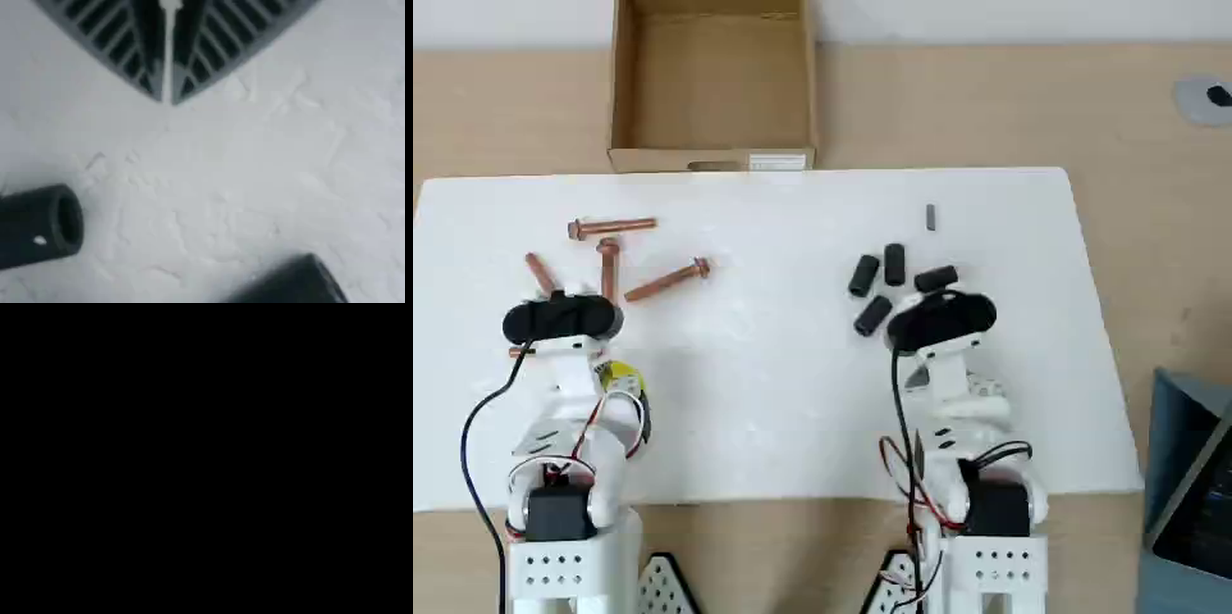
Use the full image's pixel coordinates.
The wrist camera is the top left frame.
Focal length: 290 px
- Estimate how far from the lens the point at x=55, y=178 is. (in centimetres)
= 15.9
